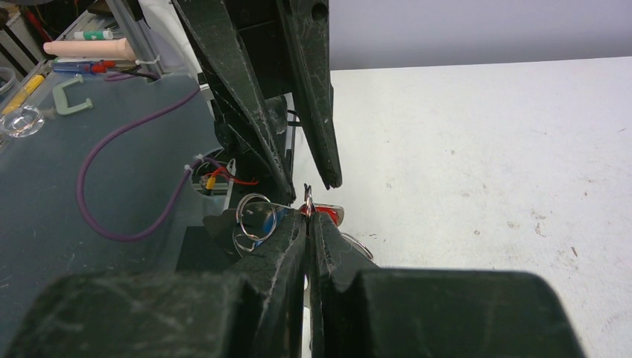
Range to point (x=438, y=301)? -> Somewhere near 3.2 cm.
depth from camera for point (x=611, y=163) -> It's roughly 45.8 cm from the lens.
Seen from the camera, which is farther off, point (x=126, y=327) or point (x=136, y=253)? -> Point (x=136, y=253) is further away.
